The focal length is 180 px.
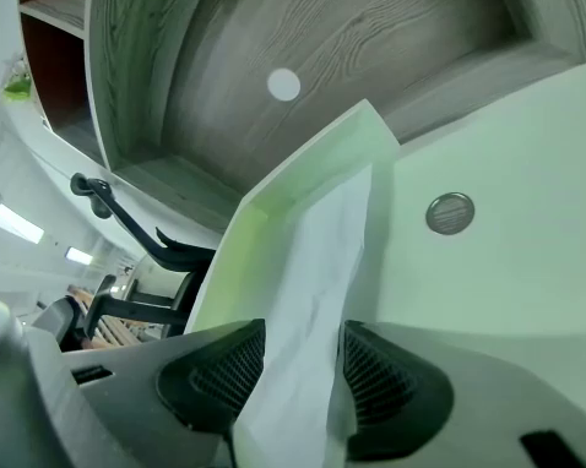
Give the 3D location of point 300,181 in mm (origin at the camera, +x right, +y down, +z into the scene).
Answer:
(8, -56, 194)

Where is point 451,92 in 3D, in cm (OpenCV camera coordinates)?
(15.2, -13.7, 11.4)

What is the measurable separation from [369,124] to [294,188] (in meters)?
0.104

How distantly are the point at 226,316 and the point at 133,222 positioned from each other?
2.216ft

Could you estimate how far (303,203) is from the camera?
0.219 metres

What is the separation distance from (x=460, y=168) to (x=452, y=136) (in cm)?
3.6

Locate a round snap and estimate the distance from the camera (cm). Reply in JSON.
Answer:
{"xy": [450, 212], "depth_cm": 8.6}

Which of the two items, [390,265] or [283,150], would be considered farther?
[283,150]

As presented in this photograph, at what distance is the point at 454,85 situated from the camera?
11.4 cm

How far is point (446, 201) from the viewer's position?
0.090 meters

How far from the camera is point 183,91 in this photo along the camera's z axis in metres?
0.251

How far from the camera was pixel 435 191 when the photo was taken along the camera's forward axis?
99 millimetres

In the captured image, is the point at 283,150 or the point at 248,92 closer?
the point at 248,92

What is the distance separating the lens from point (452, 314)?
2.57 inches

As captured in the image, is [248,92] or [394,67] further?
[248,92]

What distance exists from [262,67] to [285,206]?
20.3 cm

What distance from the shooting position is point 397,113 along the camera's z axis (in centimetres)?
16.9

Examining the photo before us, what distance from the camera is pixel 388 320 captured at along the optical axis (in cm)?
9.1
